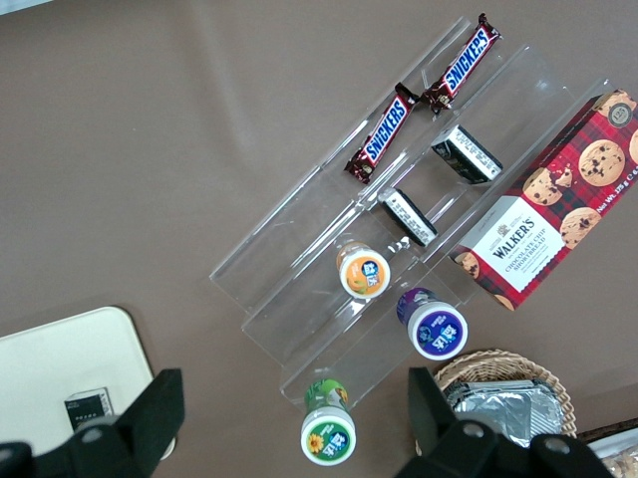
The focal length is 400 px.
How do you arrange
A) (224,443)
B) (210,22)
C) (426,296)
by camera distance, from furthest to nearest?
(224,443), (210,22), (426,296)

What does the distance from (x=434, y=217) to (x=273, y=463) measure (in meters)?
0.439

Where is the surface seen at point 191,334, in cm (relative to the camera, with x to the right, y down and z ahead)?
(-19.4, 14.3, 57.6)

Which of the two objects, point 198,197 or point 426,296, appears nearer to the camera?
point 426,296

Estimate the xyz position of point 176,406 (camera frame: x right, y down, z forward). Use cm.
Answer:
(-4.9, 5.7, 13.2)

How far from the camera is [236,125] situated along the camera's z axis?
55.1cm

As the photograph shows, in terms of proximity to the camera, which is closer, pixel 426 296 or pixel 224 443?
pixel 426 296

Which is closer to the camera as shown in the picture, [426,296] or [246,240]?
[426,296]

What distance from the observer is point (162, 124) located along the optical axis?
1.791ft

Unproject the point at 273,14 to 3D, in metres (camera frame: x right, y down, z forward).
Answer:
(-0.069, -0.300, 0.537)

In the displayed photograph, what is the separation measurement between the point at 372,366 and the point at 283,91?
0.402 meters

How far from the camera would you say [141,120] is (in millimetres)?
544

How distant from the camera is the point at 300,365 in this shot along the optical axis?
1.830 ft

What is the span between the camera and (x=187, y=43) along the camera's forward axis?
0.537 m

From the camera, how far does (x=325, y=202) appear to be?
1.843ft

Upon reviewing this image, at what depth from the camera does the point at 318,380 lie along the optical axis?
0.485 m

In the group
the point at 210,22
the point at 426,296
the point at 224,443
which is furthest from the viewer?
the point at 224,443

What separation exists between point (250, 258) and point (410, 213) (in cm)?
24.4

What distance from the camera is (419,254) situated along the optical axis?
52.6 centimetres

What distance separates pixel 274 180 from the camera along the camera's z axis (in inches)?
22.01

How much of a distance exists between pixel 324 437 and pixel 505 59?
0.532m

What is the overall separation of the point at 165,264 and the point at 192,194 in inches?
4.22

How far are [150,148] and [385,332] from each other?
0.416m
